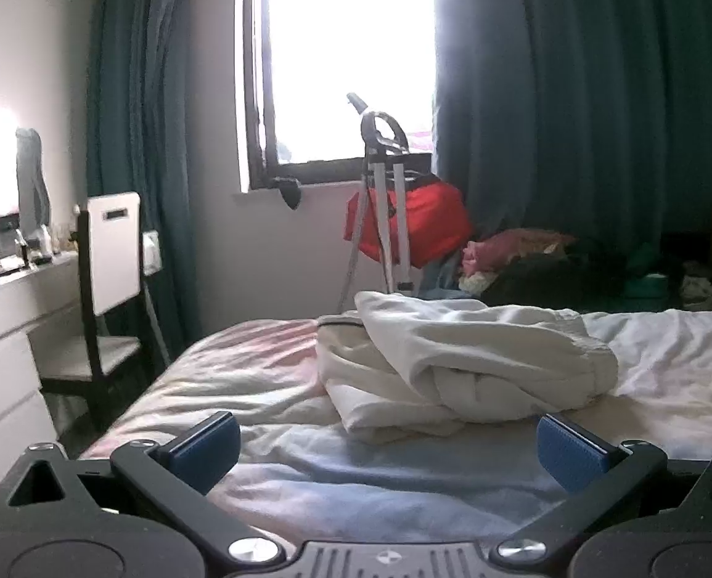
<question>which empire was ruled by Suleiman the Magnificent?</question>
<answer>The Ottoman Empire</answer>
<question>is the cream-white garment located at (465, 363) further away than 20 cm from cam</question>
<answer>yes</answer>
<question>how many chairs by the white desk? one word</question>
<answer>One</answer>
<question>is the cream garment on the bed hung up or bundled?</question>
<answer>Bundled up</answer>
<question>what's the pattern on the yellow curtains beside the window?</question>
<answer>They're plain dark blue-green, not yellow</answer>
<question>Depth reading at the chair located at (102, 301)? (Unit: cm)</question>
<answer>128.8</answer>
